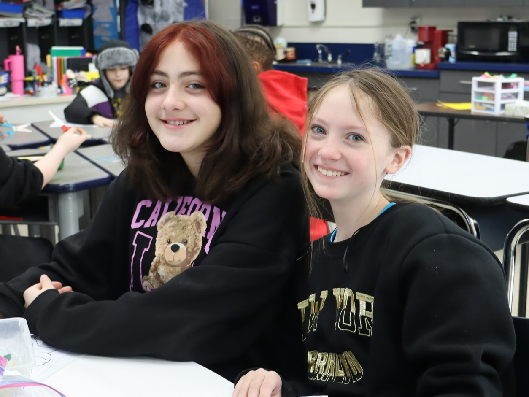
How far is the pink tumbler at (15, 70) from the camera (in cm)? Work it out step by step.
Endpoints: (17, 45), (19, 95)
Real size: about 39.3 cm
Size in pixels = sqrt((19 - 17)^2 + (95 - 45)^2) = 50 px
Focal length: about 710 px
Distance from the camera = focal length * real size / size in pixels = 710 * 39.3 / 50 = 558.1 cm
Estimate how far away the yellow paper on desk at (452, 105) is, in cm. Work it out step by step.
Endpoints: (436, 104), (472, 106)
Real size: about 21.7 cm
Size in pixels = sqrt((472 - 436)^2 + (106 - 104)^2) = 36 px
Distance from the camera = focal length * real size / size in pixels = 710 * 21.7 / 36 = 428.0 cm
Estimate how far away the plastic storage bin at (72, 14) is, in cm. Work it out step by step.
Endpoints: (56, 13), (85, 13)
Real size: about 24.2 cm
Size in pixels = 85 - 56 = 29 px
Distance from the camera = focal length * real size / size in pixels = 710 * 24.2 / 29 = 592.5 cm
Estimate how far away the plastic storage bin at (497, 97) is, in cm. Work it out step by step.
Endpoints: (471, 95), (523, 95)
Real size: about 29.8 cm
Size in pixels = 523 - 471 = 52 px
Distance from the camera = focal length * real size / size in pixels = 710 * 29.8 / 52 = 406.9 cm
